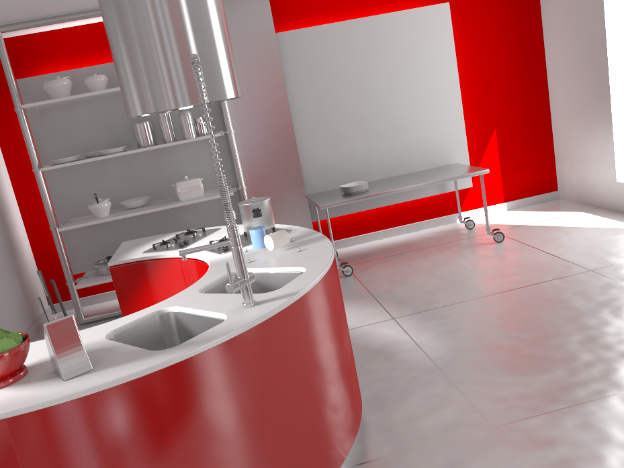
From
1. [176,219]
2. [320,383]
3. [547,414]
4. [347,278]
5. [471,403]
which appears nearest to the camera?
[320,383]

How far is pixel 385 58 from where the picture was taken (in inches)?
223

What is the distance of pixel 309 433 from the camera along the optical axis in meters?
2.27

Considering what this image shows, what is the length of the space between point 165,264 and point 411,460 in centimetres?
171

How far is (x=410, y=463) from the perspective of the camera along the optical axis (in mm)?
2538

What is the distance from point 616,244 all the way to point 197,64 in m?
3.95

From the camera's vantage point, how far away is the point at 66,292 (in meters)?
5.89

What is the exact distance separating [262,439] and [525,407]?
1.37 meters

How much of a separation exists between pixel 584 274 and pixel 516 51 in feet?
9.59

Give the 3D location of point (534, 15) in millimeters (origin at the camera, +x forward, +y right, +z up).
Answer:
(6142, 2287, 2252)

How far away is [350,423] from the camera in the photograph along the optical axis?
8.47ft

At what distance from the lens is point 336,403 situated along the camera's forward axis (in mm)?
2453

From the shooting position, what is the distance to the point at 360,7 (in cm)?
584

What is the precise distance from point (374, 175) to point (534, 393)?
3.31m

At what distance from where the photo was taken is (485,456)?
2487 mm

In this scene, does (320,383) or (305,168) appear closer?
(320,383)

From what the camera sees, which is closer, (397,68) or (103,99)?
(103,99)

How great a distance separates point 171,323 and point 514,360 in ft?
6.22

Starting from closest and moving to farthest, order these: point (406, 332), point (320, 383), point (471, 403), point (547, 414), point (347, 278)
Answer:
1. point (320, 383)
2. point (547, 414)
3. point (471, 403)
4. point (406, 332)
5. point (347, 278)

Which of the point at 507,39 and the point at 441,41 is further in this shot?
the point at 507,39

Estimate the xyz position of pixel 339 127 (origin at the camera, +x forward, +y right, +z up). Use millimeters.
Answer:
(5732, 265, 1020)

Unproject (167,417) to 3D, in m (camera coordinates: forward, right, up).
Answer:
(1.86, -0.45, -0.58)

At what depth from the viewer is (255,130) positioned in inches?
218
